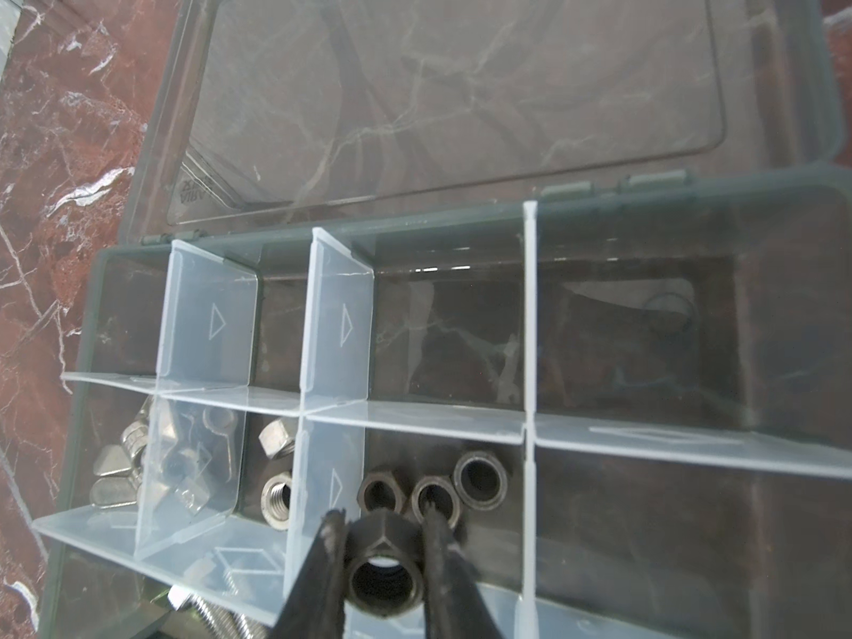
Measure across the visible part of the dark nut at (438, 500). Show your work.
True span ≈ 2.0 cm
Opposite edges: (412, 494), (460, 505)
Span in pixels = √((460 - 412)² + (505 - 494)²) = 49 px
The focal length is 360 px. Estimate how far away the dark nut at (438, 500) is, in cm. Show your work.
Depth = focal length × true span / span in pixels = 360 × 2.0 / 49 = 14.7 cm
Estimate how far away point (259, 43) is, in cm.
23.7
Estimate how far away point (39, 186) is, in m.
0.327
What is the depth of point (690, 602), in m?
0.122
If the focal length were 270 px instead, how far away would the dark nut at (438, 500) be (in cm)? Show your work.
Depth = focal length × true span / span in pixels = 270 × 2.0 / 49 = 11.0 cm
